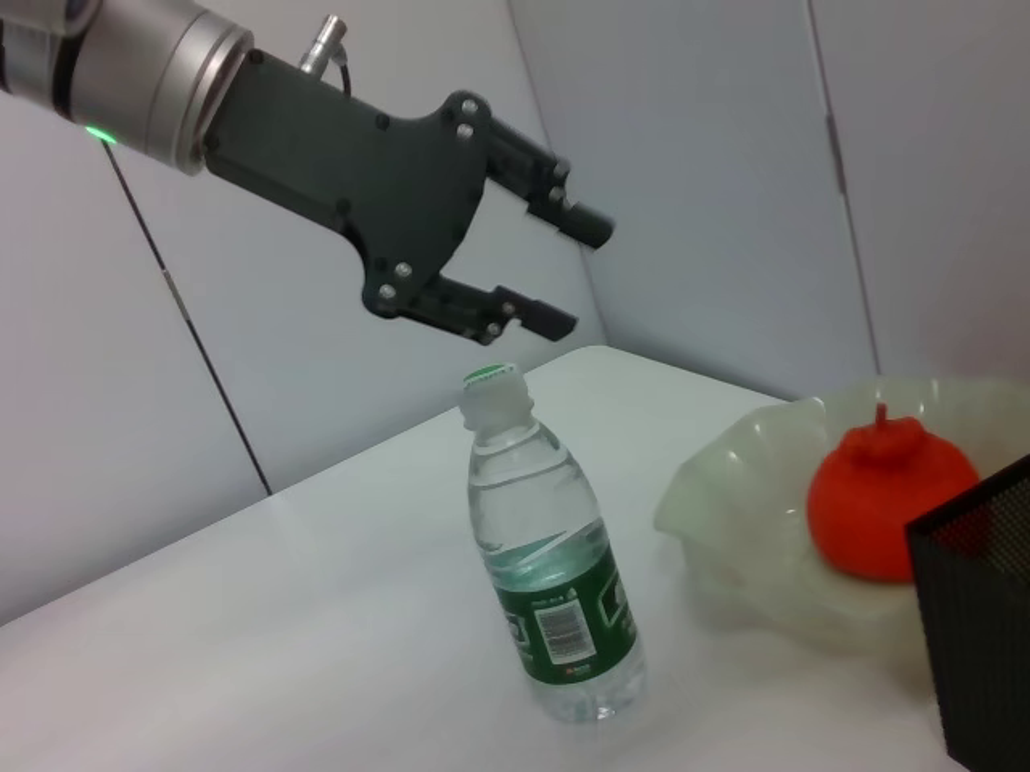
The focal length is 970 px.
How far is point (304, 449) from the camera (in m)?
0.890
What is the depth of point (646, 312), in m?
0.881
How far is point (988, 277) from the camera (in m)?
0.509
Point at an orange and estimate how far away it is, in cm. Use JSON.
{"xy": [889, 499], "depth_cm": 48.3}
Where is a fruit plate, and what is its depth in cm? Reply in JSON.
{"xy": [744, 512], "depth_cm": 55.6}
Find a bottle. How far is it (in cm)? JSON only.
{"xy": [552, 581], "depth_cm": 43.8}
